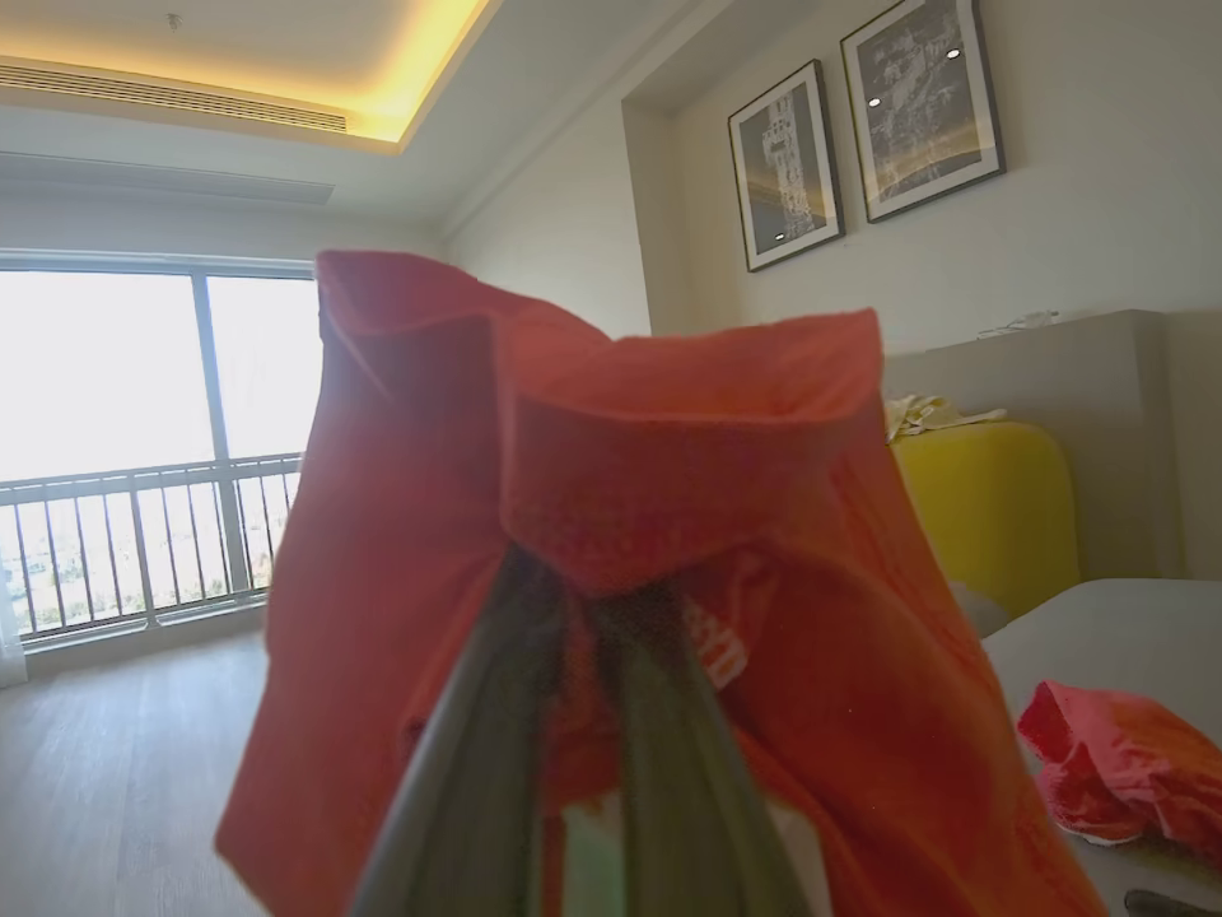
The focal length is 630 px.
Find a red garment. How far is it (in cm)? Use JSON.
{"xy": [1134, 774], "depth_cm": 41.5}
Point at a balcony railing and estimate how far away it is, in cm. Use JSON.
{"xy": [144, 543], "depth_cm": 302.9}
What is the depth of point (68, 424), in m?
2.90
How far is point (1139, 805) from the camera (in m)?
0.42
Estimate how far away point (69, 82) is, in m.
2.32
